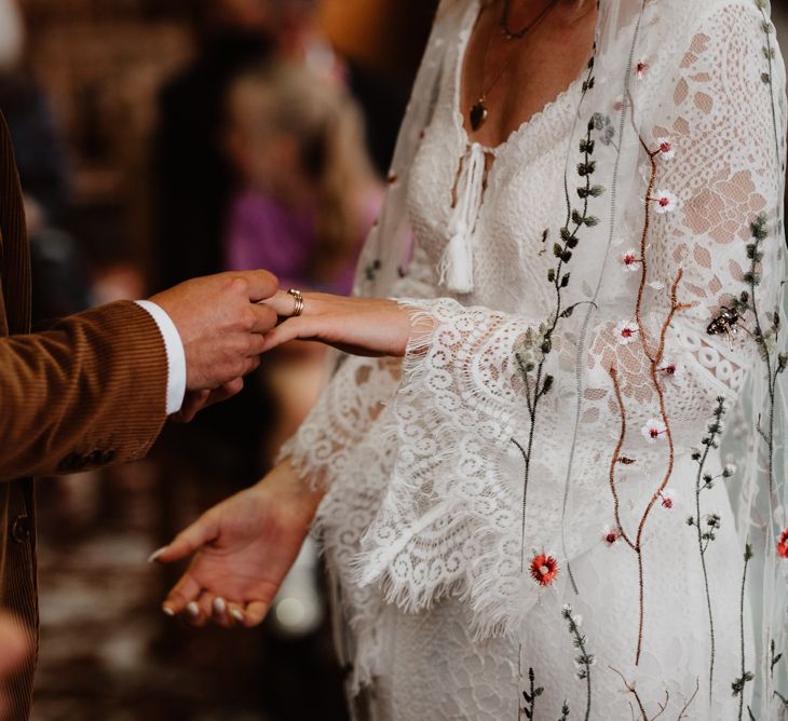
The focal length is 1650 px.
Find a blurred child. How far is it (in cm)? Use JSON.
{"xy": [298, 237], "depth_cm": 271.7}
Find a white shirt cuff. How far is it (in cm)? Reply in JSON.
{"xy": [172, 355], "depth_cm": 127.3}
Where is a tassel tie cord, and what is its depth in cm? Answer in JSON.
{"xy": [464, 222], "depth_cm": 146.0}
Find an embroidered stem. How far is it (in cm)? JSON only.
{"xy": [714, 526], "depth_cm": 133.3}
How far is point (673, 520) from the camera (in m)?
1.348
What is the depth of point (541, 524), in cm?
131.5
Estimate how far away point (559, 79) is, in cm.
142.4
